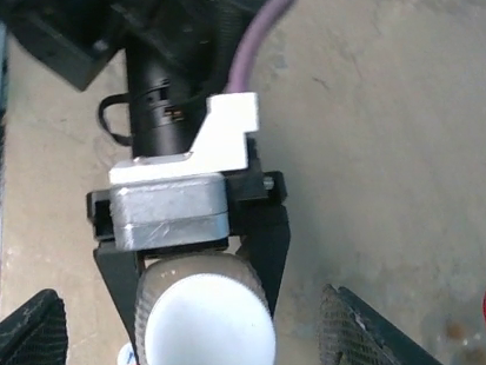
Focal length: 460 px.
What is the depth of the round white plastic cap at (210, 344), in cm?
13.4
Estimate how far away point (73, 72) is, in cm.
27.0
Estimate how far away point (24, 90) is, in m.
0.519
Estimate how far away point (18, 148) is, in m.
0.475
